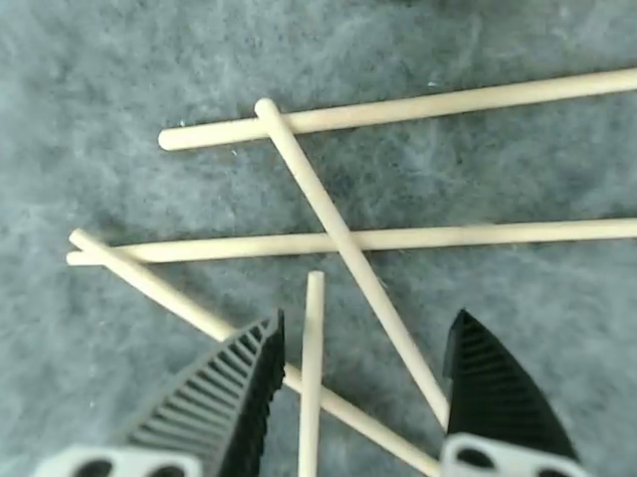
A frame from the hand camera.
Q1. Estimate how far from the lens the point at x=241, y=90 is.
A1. 13.2 cm

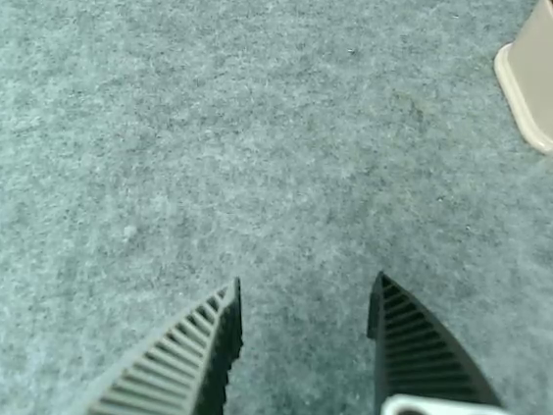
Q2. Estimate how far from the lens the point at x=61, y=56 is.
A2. 19.1 cm

